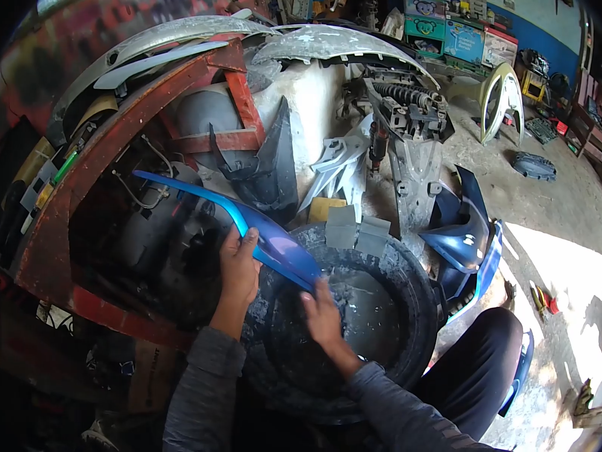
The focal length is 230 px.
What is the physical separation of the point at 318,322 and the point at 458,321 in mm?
528

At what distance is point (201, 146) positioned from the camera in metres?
0.904

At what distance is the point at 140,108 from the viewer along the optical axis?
0.329 meters

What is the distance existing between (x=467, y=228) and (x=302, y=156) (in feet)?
2.241

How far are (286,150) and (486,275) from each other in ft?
2.623

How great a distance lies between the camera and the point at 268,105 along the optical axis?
29.21 inches

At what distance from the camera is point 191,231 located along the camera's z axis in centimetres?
92.7

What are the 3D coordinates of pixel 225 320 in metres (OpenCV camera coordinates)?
(-0.109, 0.134, 0.301)

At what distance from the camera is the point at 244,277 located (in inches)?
12.87

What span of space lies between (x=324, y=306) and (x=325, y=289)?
1.65 inches

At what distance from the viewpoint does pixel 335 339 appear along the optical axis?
0.397 m

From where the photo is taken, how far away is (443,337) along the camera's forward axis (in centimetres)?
57.7

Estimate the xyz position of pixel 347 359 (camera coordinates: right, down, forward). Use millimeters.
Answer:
(83, 241, 362)

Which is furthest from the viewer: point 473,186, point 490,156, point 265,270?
point 490,156

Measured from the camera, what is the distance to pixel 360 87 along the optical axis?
3.405ft

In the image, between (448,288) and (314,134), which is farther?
(314,134)

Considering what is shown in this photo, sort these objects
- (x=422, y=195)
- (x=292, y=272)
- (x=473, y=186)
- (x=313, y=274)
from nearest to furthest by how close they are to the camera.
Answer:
(x=292, y=272), (x=313, y=274), (x=422, y=195), (x=473, y=186)

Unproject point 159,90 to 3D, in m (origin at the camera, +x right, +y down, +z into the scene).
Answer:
(-0.299, -0.285, 0.357)

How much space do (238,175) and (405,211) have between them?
0.546 meters

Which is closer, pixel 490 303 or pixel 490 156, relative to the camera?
pixel 490 303

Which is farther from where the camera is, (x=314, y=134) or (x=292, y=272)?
(x=314, y=134)

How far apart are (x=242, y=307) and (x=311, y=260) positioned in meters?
0.223

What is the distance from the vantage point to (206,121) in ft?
2.841
